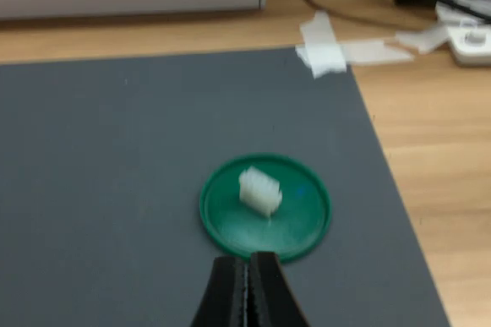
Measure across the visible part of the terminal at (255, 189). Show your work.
Real size ≈ 3.2 cm
Opposite edges: (238, 179), (279, 203)
Apparent size = √((279 − 238)² + (203 − 179)²) = 48 px
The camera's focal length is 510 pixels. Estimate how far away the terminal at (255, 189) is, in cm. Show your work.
Distance = focal length × real size ÷ apparent size = 510 × 3.2 ÷ 48 = 34.0 cm
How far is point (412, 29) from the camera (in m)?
0.481
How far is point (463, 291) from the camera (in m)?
0.303
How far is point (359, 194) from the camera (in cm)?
35.4
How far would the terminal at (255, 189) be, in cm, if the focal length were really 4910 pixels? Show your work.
Distance = focal length × real size ÷ apparent size = 4910 × 3.2 ÷ 48 = 327.3 cm
